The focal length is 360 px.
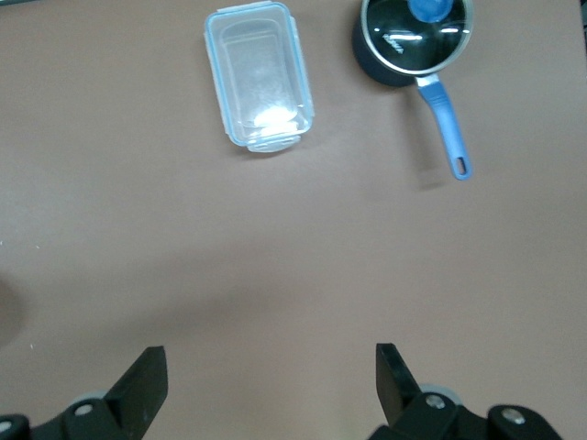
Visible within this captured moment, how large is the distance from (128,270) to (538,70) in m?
0.810

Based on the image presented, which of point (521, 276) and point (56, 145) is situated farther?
point (521, 276)

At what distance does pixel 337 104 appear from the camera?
616mm

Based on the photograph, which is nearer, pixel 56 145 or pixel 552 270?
pixel 56 145

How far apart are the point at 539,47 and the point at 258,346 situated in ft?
2.411

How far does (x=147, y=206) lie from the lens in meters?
0.610

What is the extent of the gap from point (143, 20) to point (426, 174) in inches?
21.68

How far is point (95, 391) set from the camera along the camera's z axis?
2.057ft

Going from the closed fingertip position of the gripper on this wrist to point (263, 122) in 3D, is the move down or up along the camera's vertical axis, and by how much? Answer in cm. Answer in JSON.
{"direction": "up", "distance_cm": 22.1}

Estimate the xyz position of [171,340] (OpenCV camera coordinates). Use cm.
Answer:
(-22.2, 21.2, 63.0)

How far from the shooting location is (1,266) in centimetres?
60.2

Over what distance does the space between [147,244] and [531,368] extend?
0.752 m

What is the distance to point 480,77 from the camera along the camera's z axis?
2.051 ft

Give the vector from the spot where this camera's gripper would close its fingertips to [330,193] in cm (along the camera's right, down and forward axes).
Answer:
(7.2, -10.8, 46.3)

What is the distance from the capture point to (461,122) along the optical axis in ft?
2.066

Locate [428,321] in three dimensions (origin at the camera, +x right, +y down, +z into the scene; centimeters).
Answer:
(24.6, 18.5, 65.4)

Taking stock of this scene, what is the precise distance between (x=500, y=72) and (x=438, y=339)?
49.6cm

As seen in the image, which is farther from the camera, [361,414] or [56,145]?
[361,414]

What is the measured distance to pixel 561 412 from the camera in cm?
68.3

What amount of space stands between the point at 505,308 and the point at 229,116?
0.606 m

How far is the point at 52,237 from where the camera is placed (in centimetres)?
60.4

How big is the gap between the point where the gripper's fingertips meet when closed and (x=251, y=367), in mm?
524

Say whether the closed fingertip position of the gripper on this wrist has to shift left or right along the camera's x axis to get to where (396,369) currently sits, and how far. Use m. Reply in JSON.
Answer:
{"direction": "right", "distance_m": 0.046}

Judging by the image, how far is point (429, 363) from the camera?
66.0 cm

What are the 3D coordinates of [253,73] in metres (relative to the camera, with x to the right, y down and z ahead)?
(-0.068, -0.238, 0.570)
